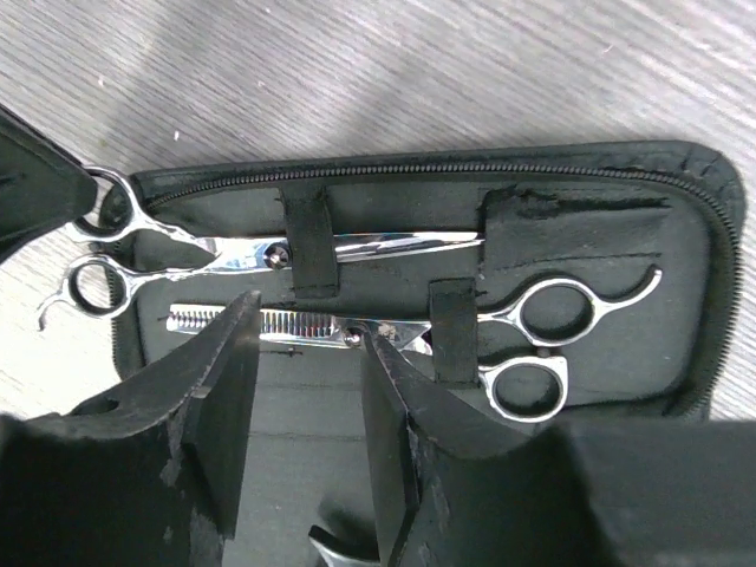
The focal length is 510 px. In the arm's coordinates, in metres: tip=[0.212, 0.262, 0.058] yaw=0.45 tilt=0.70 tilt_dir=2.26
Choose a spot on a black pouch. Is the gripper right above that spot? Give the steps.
Black pouch: at (598, 213)
Going straight down, the gripper lands at: (329, 310)
Error right in the picture ≈ 0.087 m
Error up in the picture ≈ 0.037 m
Picture right, in the arm's axes = (cos(yaw), sin(yaw)) = (cos(0.45), sin(0.45)) = (0.900, 0.435)
Picture up, in the arm's axes = (-sin(yaw), cos(yaw)) = (-0.435, 0.900)
Move = error right * picture right + error up * picture up = 0.087 * (0.900, 0.435) + 0.037 * (-0.435, 0.900) = (0.062, 0.071) m
Target = tip + move = (0.212, 0.262) + (0.062, 0.071) = (0.274, 0.333) m
Length of the move = sqrt(0.062^2 + 0.071^2) = 0.094 m
Lined up (within 0.02 m)? 0.094 >= 0.02, so no
